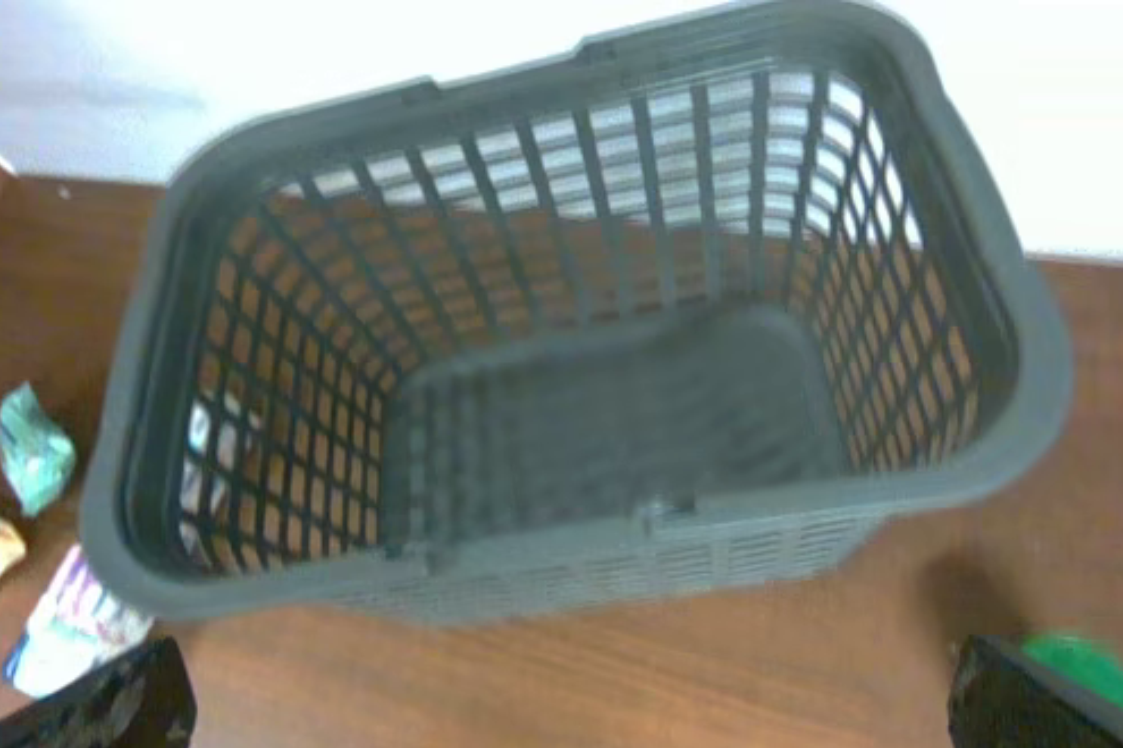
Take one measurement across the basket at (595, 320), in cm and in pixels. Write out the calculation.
Physical span ≈ 43.1 cm
Edges: (98, 443), (1012, 235)
Span in the image = √((1012 - 98)² + (443 - 235)²) = 937 px
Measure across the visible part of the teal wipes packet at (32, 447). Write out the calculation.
Physical span ≈ 6.5 cm
Edges: (1, 462), (63, 433)
Span in the image = √((63 - 1)² + (462 - 433)²) = 68 px
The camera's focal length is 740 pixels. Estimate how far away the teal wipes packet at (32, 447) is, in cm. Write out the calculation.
Depth = focal length · physical span / span in the image = 740 · 6.5 / 68 = 70.7 cm
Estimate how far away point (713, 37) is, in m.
0.418
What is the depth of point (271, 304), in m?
0.518
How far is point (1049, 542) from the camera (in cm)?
51.4
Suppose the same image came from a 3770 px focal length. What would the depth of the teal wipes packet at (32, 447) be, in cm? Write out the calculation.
Depth = focal length · physical span / span in the image = 3770 · 6.5 / 68 = 360.4 cm
